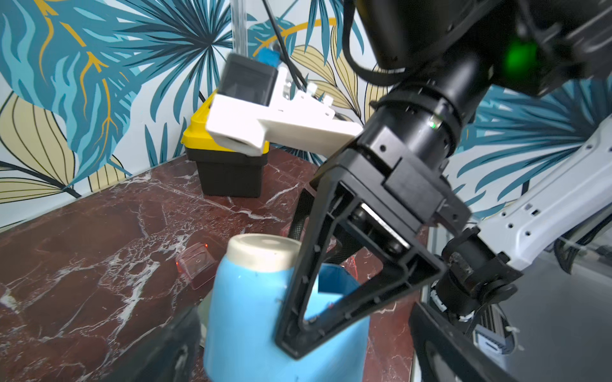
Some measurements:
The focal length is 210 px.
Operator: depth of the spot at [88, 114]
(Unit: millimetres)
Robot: 466 mm
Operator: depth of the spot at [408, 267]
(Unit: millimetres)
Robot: 100 mm
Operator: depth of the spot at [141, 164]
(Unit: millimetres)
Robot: 598 mm
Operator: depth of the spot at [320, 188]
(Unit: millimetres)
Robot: 103 mm
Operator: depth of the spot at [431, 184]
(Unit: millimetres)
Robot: 99 mm
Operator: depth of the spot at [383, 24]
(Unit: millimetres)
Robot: 119 mm
